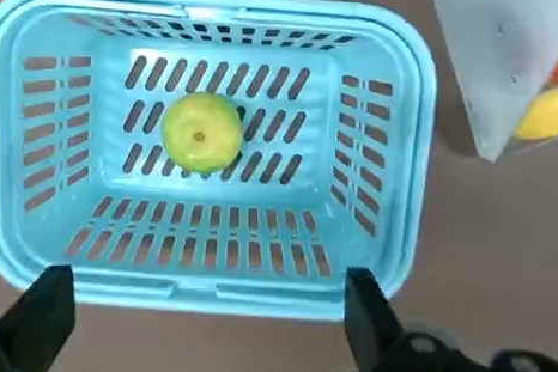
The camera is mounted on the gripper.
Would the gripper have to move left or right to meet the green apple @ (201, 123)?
Left.
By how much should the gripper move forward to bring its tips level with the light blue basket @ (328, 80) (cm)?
35.1 centimeters.
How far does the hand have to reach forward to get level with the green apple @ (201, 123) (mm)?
288 millimeters.
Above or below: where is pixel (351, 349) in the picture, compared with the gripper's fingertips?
Below.
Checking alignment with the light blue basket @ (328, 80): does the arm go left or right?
Right.
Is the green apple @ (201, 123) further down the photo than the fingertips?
No.
